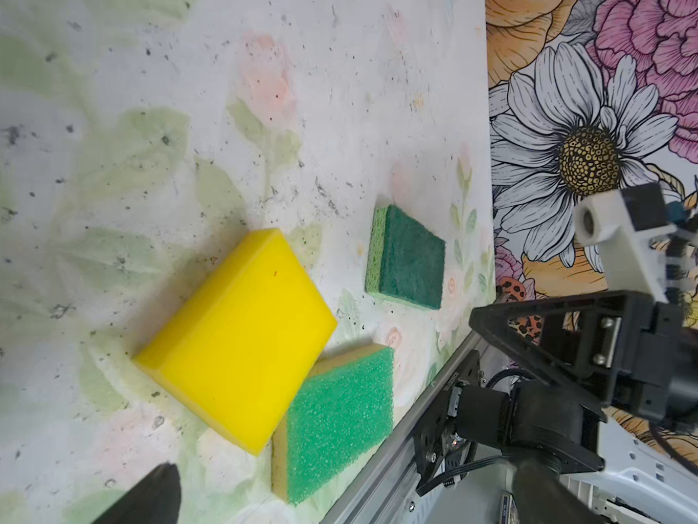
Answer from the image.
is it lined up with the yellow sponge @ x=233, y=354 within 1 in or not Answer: no
